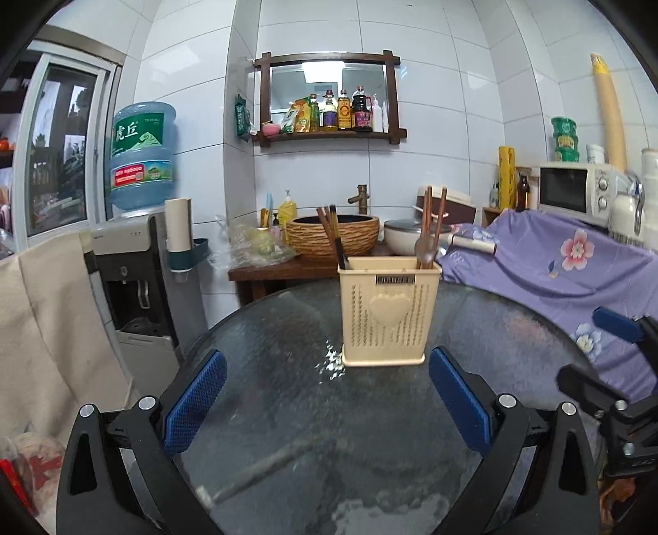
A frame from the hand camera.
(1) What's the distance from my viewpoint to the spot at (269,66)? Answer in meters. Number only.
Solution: 0.988
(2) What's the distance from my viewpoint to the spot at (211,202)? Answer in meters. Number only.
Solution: 0.867
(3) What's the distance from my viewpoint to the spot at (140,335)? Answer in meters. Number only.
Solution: 0.723
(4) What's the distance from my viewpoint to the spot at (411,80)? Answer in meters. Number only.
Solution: 1.031
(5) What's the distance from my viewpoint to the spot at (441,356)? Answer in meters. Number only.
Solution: 0.098
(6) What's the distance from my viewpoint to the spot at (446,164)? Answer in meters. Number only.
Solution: 1.193
